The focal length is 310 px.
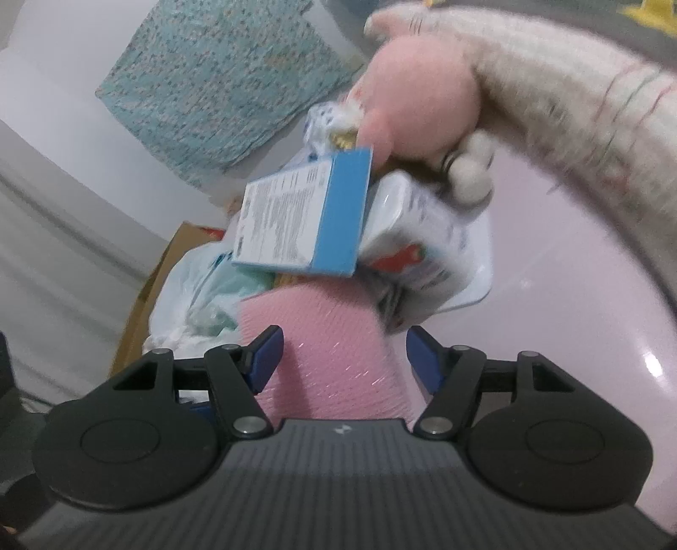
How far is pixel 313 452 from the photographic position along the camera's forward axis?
5.1cm

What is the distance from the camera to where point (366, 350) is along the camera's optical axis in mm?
156

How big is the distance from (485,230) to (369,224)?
71 mm

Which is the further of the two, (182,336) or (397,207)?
(182,336)

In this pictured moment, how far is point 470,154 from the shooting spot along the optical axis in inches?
6.96

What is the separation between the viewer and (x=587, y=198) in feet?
0.40

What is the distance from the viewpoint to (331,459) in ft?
0.16

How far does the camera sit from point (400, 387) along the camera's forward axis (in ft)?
0.51

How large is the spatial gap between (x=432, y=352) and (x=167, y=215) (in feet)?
6.57

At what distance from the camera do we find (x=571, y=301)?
0.11 meters

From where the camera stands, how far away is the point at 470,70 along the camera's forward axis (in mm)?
171

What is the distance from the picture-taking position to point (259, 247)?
0.625ft

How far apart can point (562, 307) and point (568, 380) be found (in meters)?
0.06

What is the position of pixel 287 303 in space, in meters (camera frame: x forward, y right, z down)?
(0.170, -0.031, 0.018)

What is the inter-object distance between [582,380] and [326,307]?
0.13 metres

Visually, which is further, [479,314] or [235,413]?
[479,314]

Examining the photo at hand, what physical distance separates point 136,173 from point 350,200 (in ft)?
6.36

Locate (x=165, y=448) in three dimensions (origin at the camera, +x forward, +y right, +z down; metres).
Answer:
(0.046, -0.034, 0.033)

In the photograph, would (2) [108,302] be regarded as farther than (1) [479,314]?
Yes

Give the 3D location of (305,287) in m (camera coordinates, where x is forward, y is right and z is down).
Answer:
(0.170, -0.021, 0.009)

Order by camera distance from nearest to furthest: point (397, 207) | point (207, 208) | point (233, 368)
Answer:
point (233, 368) < point (397, 207) < point (207, 208)

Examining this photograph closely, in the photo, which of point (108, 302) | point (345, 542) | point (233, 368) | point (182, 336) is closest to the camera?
point (345, 542)

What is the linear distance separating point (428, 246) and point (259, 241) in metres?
0.10
